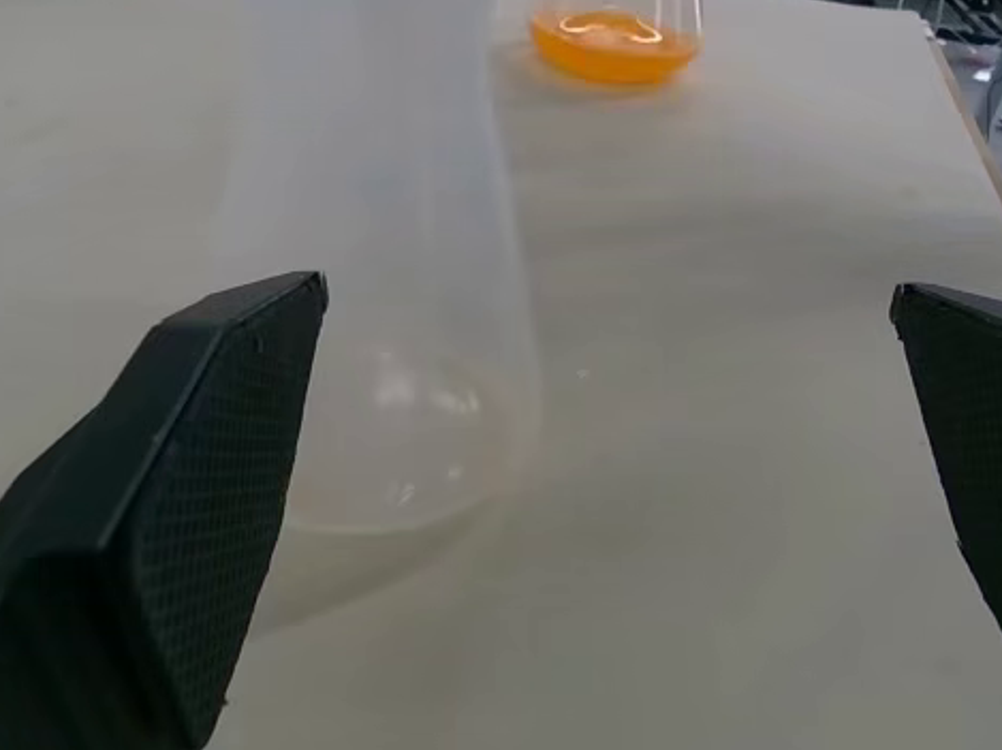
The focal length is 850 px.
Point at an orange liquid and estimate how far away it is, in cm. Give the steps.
Location: (609, 48)
Edge pixels: (535, 47), (697, 47)
Apparent size = 697 - 535 = 162 px
Real size ≈ 9.1 cm
Depth = focal length × real size / apparent size = 850 × 9.1 / 162 = 47.7 cm
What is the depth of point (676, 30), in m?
0.474
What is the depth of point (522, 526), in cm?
19.4
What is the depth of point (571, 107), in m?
0.426
